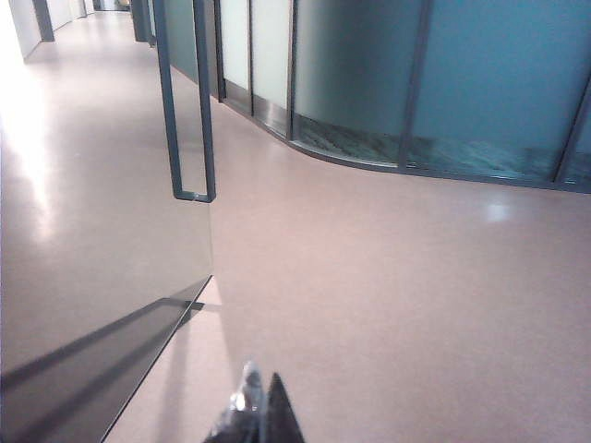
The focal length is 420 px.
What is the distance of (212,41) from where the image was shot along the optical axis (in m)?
3.51

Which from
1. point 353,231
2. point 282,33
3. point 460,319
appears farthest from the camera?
point 282,33

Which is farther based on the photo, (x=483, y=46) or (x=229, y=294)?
(x=483, y=46)

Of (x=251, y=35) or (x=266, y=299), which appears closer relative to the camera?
(x=266, y=299)

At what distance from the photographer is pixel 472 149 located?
2.56 meters

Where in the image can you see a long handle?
(205, 111)

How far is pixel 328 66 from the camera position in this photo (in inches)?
102.03

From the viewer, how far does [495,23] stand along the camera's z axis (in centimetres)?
219.5

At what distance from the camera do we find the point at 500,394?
116.9 centimetres

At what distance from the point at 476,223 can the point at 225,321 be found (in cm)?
135.1

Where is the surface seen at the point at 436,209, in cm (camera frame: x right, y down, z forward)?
(70.3, -6.7, 221.9)

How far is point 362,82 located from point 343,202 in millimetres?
806

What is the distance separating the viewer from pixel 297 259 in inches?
68.94

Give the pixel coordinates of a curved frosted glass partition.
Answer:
(388,74)

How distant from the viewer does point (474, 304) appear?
4.994ft

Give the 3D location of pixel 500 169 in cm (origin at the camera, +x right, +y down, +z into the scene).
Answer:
(120.5, -32.7, 258.2)

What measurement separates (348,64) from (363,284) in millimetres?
1501

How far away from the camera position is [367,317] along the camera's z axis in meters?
1.44

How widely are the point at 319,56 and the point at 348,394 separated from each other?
209.0cm
